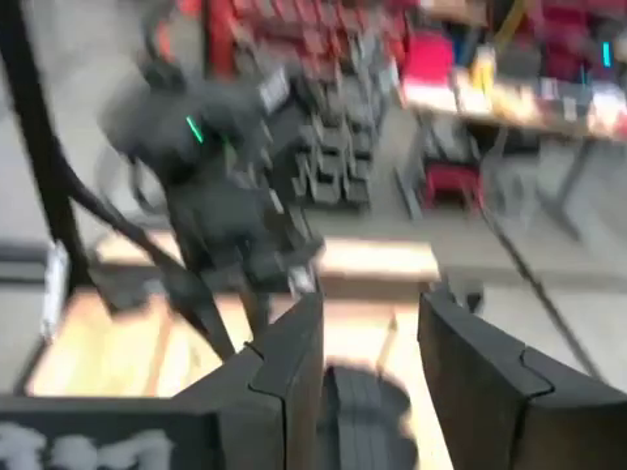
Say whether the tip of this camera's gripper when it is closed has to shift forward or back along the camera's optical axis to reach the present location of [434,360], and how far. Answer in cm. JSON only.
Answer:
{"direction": "back", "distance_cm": 1.9}

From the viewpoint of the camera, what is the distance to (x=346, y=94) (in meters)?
2.21

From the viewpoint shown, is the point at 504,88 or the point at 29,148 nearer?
the point at 29,148

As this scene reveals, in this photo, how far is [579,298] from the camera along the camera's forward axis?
2351 mm

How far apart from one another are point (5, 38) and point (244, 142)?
407 mm

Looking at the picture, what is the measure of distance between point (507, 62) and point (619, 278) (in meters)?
1.54

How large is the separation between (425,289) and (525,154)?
2438 mm

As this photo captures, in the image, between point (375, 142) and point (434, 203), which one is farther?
point (434, 203)

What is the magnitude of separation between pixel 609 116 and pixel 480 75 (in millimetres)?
851

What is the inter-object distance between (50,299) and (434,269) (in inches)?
30.41

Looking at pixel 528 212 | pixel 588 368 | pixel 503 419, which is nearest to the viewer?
pixel 503 419

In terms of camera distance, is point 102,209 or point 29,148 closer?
point 29,148

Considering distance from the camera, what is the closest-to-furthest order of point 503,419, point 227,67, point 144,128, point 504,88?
point 503,419 → point 144,128 → point 227,67 → point 504,88

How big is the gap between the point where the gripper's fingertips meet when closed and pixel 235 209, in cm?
21.0

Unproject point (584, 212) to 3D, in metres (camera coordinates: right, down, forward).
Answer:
(2.133, -0.180, 3.213)

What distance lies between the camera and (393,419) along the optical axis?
0.58 meters

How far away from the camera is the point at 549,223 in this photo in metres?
3.00

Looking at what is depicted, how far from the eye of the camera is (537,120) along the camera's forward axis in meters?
2.31

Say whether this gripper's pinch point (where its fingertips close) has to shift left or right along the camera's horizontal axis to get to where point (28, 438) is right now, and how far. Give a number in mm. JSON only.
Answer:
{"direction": "left", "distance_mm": 38}

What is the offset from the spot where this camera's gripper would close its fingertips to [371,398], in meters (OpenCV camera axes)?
(0.067, 0.210, 0.476)

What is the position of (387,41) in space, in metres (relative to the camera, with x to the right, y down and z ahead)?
(0.372, -0.973, 2.096)

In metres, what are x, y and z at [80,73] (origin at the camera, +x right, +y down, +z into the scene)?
(-2.082, -1.443, 3.814)

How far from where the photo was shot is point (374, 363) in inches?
29.52

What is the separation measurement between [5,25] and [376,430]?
68.9 cm

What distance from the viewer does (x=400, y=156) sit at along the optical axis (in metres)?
3.52

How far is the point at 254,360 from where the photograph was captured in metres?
0.07

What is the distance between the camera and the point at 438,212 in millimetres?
2919
